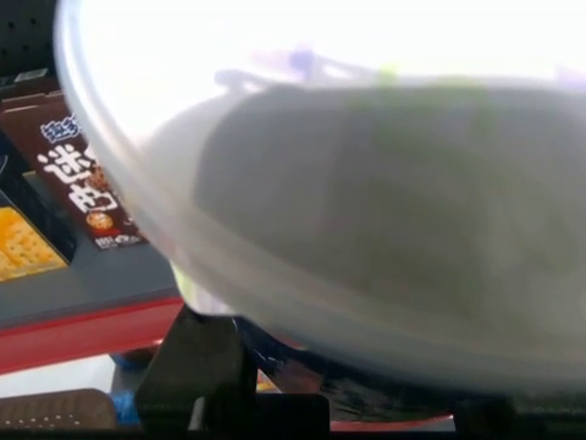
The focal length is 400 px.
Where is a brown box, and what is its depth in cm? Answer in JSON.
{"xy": [36, 121], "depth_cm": 27.0}
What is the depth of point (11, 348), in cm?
32.8
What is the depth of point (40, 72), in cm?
39.5
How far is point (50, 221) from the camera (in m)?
0.343
